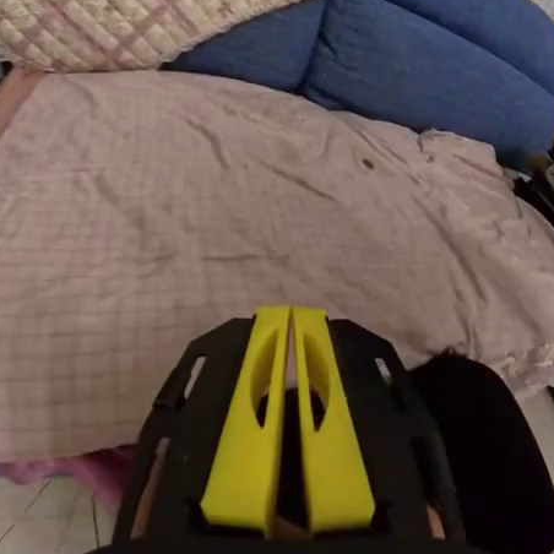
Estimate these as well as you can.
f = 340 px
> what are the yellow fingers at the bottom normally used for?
They're for gripping and picking up objects.
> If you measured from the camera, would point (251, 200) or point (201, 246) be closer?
Point (201, 246).
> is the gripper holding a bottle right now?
No, there's no bottle in the gripper.
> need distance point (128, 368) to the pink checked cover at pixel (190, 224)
15.2 inches.
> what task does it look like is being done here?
Possibly spreading or folding a cloth
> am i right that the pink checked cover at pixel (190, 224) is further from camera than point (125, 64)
No.
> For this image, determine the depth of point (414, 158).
61.0 inches.
